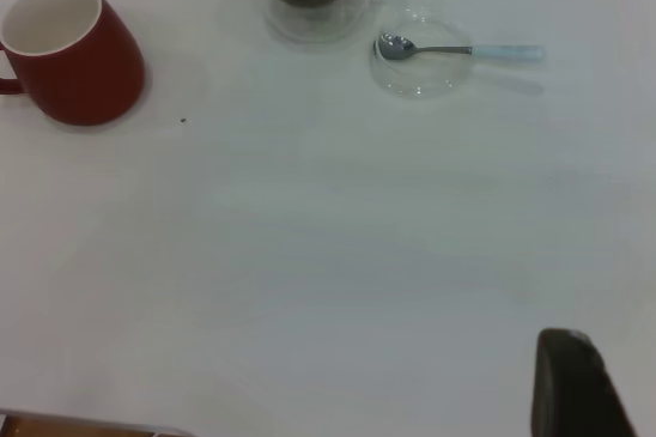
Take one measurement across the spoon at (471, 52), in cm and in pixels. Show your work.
Actual size ≈ 13.5 cm
Edges: (378, 45), (543, 59)
Size in pixels = √((543 - 378)² + (59 - 45)²) = 166 px
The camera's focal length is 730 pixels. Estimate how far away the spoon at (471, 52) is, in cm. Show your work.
Distance = focal length × actual size / size in pixels = 730 × 13.5 / 166 = 59.4 cm
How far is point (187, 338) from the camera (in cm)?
49.2
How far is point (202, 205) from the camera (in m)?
0.544
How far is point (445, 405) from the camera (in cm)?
45.8
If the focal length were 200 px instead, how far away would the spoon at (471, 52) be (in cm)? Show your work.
Distance = focal length × actual size / size in pixels = 200 × 13.5 / 166 = 16.3 cm
